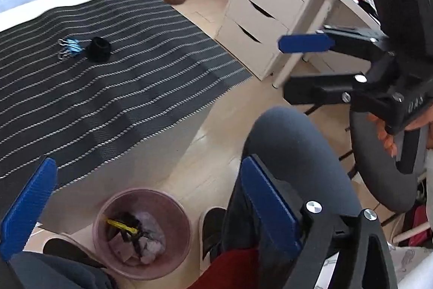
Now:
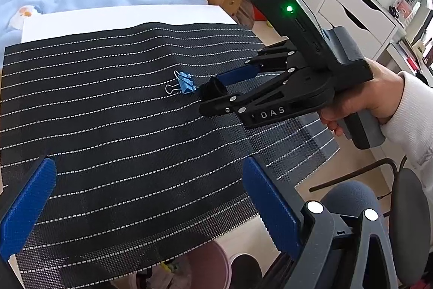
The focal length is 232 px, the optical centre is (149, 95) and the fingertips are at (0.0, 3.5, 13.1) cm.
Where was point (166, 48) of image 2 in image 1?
[62, 25]
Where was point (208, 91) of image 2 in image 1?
[92, 50]
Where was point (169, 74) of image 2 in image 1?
[60, 45]
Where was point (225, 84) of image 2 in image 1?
[111, 41]
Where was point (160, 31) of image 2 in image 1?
[59, 13]
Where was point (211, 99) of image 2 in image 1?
[98, 57]
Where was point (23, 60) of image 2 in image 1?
out of view
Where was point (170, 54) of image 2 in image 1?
[64, 29]
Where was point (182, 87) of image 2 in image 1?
[69, 51]
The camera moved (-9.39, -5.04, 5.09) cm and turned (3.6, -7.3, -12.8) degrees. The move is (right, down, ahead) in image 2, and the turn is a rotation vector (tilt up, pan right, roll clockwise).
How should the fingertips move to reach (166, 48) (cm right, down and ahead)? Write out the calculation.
Match in image 1: (62, 25)
Lens distortion: too large to triangulate
Depth ≈ 31.4 cm
Right of the camera ≈ 2.4 cm
Down from the camera ≈ -6.5 cm
From the fingertips = (right, down, depth) − fingertips = (2.4, -6.5, 31.4) − (0.0, 3.5, 13.1) = (2.4, -10.0, 18.3) cm
Between the fingers? no
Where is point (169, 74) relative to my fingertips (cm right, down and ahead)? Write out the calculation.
Match in image 1: (60, 45)
Lens distortion: too large to triangulate
Depth ≈ 28.7 cm
Right of the camera = (x − centre x) × depth ÷ focal length = (169 − 149) × 28.7 ÷ 232 = 2.5 cm
Down from the camera = (y − centre y) × depth ÷ focal length = (74 − 95) × 28.7 ÷ 232 = -2.6 cm
From the fingertips = (right, down, depth) − fingertips = (2.5, -2.6, 28.7) − (0.0, 3.5, 13.1) = (2.5, -6.1, 15.6) cm
Between the fingers? no
